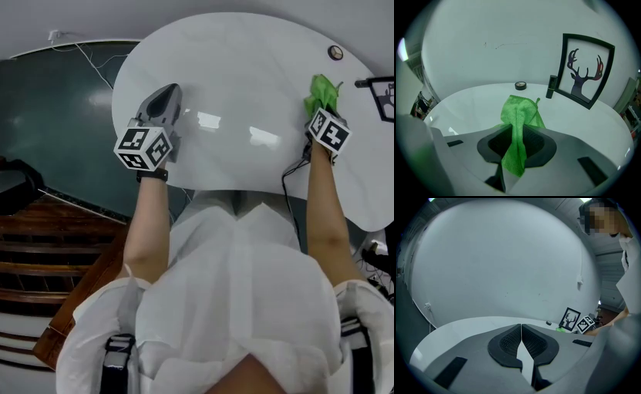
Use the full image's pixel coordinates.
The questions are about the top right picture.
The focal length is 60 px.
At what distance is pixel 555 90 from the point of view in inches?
8.24

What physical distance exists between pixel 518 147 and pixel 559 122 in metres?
0.109

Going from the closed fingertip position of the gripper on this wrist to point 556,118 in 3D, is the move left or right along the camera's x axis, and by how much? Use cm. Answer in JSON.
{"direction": "right", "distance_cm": 10.3}

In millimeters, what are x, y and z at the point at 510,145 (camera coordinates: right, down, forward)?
(-16, 94, 94)

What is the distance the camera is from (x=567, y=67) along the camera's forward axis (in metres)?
0.141

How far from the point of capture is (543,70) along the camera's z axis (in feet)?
0.788

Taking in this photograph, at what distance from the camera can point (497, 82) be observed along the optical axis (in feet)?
1.059

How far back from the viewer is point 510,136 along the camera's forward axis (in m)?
0.095

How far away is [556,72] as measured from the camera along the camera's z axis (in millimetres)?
229

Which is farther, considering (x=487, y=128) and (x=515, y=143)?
(x=487, y=128)

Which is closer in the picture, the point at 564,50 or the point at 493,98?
the point at 564,50

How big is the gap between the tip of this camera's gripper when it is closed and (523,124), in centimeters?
1.7

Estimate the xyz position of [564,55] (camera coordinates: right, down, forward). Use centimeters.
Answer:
(14.4, -13.1, 13.0)

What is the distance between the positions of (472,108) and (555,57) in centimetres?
39.1

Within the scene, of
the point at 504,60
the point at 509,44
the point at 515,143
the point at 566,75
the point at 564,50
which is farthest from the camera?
the point at 504,60

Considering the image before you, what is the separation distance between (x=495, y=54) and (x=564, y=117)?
1.194 ft

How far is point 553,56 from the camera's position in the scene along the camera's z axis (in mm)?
193

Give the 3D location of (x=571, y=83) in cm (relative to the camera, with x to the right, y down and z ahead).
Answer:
(17.8, -4.6, 15.1)

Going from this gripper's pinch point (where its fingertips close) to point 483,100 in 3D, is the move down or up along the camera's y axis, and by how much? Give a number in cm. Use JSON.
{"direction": "up", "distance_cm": 4.0}

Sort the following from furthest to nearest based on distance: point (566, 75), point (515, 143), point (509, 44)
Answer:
1. point (509, 44)
2. point (566, 75)
3. point (515, 143)

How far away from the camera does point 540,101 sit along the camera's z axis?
0.590 ft

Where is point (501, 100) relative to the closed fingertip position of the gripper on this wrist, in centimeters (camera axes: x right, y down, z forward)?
(-5.4, -3.9, 9.3)

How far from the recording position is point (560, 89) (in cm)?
19.2

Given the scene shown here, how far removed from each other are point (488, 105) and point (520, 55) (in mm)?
243

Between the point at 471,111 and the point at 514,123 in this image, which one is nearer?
the point at 514,123

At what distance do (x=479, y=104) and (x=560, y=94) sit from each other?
1.023ft

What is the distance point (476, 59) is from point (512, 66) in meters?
0.221
